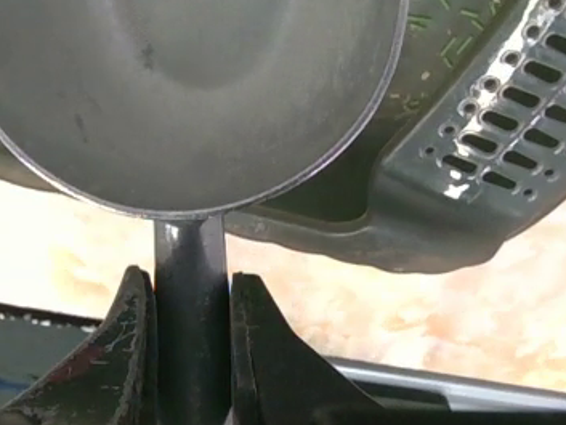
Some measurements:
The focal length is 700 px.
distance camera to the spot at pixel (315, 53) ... 0.136 metres
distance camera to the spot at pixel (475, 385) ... 0.445 metres
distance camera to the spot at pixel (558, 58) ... 0.216 metres
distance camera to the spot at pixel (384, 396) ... 0.431 metres
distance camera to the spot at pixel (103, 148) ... 0.127 metres
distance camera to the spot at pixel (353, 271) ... 0.375 metres
